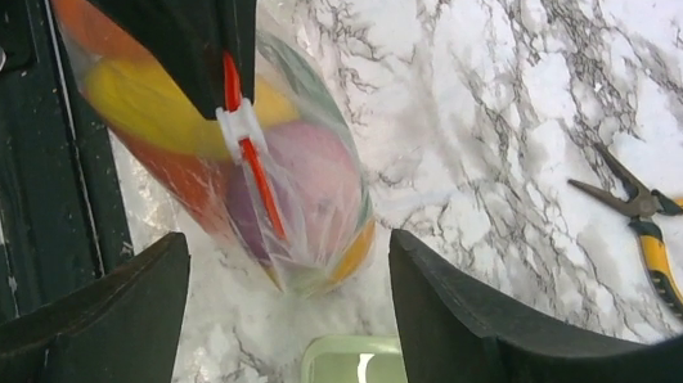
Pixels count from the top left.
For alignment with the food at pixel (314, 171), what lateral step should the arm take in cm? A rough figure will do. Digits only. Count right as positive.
1
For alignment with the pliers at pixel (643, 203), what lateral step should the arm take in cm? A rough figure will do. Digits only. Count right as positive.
27
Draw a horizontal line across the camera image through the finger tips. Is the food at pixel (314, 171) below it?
no
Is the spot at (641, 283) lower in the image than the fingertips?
yes
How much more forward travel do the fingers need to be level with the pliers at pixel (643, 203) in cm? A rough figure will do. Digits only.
15
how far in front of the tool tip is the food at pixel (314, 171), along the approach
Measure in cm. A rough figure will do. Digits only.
8
